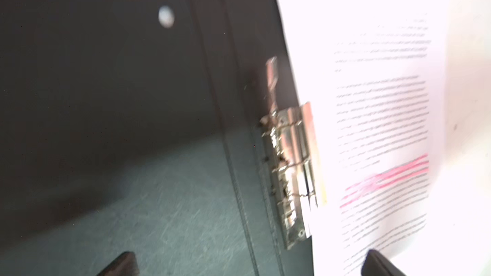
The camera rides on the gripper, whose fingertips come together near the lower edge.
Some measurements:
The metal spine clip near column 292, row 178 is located 7.9 cm from the end effector's fingertips.
